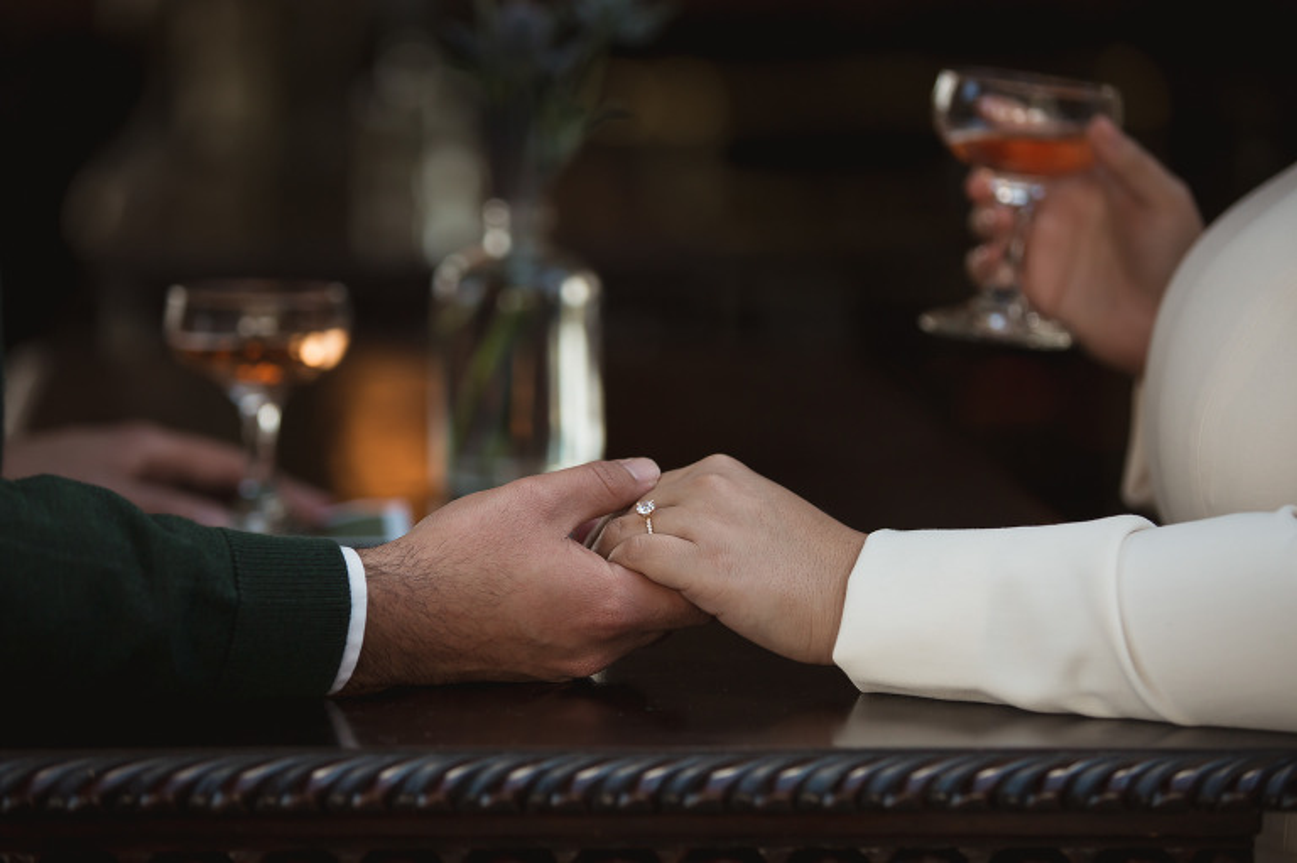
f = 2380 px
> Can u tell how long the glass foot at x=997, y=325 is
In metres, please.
I make the glass foot at x=997, y=325 about 0.089 m.
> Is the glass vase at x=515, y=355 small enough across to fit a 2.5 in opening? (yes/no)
No
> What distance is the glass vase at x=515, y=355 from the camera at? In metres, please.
Around 1.374 m.
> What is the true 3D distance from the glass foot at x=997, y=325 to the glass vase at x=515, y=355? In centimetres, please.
Just about 27.9 cm.
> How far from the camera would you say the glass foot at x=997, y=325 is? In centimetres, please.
Its depth is about 137.7 cm.
